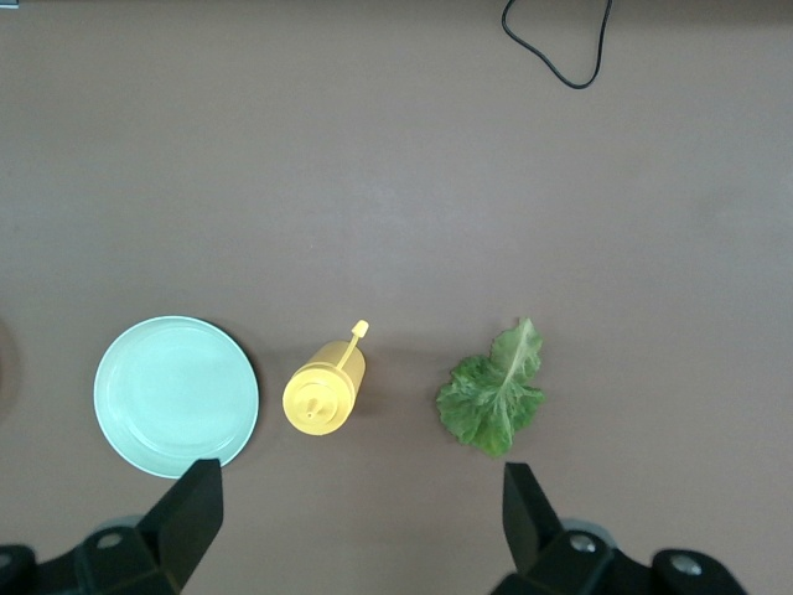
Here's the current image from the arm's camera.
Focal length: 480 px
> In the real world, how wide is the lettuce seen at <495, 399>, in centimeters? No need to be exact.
Around 11 cm across.
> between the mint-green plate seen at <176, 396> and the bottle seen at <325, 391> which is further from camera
The mint-green plate lies farther out.
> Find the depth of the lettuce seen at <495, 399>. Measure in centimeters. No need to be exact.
Close to 58 cm.
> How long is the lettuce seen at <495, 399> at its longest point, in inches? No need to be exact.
Around 6 in, longest side.
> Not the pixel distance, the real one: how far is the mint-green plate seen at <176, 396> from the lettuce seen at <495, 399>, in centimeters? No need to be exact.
Approximately 39 cm.
